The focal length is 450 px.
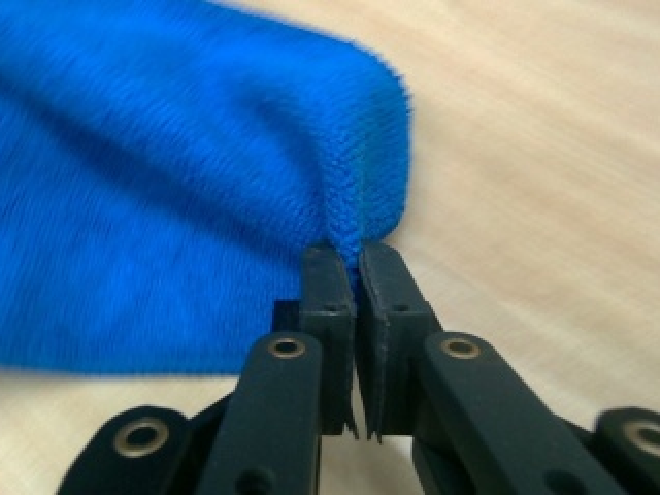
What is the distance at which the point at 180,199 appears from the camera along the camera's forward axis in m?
0.116

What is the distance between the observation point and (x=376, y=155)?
107 millimetres

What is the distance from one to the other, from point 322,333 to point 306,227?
3.3 centimetres

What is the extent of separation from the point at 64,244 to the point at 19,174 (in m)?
0.031

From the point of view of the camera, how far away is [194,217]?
11.5 cm

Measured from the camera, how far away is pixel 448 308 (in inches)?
4.69

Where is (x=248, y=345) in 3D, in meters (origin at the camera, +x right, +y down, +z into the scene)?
(-0.018, 0.021, 0.096)

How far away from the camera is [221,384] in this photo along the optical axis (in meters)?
0.094

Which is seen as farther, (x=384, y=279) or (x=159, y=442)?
(x=384, y=279)

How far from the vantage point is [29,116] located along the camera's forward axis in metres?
0.132

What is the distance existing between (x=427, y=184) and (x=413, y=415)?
8.0 cm

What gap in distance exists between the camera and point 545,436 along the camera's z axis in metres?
0.051

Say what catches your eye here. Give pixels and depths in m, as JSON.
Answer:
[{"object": "cloth", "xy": [118, 194], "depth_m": 0.120}]

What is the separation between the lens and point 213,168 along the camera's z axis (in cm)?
10.7

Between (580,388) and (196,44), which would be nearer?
(580,388)

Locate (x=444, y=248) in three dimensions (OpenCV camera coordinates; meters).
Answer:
(0.032, 0.000, 0.127)

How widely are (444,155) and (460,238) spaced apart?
0.029 m

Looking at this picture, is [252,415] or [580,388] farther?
[580,388]
